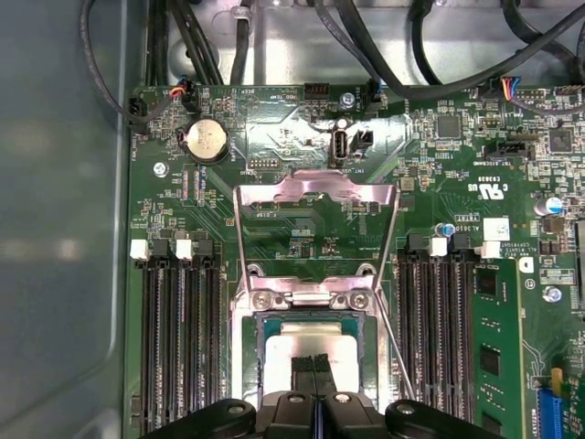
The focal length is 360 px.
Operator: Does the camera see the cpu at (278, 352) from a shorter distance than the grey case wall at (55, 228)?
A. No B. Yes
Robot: A. No
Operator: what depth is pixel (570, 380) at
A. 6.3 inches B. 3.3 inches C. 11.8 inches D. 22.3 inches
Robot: A. 6.3 inches
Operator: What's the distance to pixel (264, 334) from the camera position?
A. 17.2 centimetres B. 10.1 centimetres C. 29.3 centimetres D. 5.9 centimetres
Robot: A. 17.2 centimetres
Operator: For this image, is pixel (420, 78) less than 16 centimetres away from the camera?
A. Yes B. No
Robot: B. No
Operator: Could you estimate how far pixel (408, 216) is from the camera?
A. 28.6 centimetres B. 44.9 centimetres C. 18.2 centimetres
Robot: C. 18.2 centimetres
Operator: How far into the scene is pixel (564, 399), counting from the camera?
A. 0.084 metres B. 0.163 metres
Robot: B. 0.163 metres
